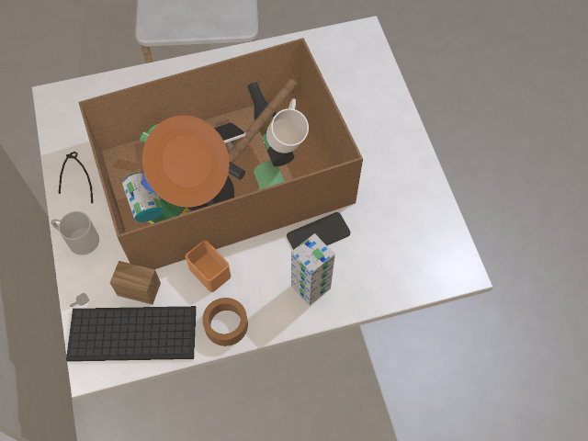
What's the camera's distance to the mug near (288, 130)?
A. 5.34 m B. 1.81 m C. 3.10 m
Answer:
B.
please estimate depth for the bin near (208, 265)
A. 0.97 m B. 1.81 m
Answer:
B.
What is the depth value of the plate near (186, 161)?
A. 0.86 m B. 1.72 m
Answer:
B.
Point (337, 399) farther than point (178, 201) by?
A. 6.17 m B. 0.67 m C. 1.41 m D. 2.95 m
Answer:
B.
